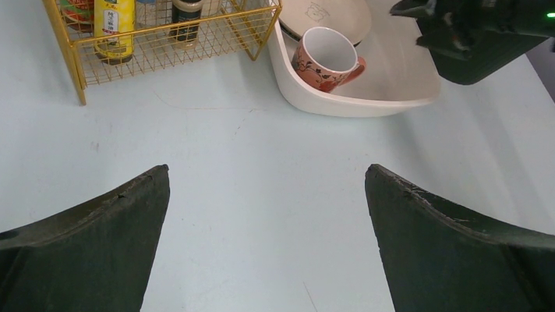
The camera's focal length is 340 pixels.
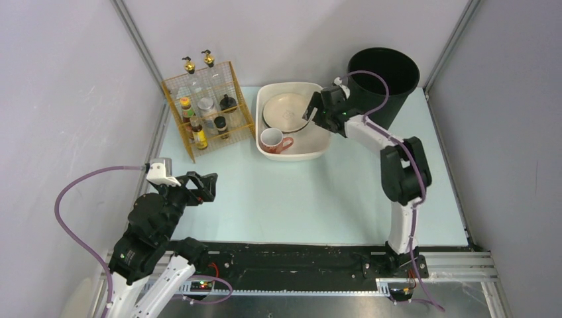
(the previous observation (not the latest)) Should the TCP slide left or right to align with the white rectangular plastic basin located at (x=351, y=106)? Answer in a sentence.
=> To center on the white rectangular plastic basin located at (x=351, y=106), the arm must translate right.
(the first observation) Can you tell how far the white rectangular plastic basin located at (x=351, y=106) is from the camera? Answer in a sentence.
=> The depth of the white rectangular plastic basin located at (x=351, y=106) is 461 mm.
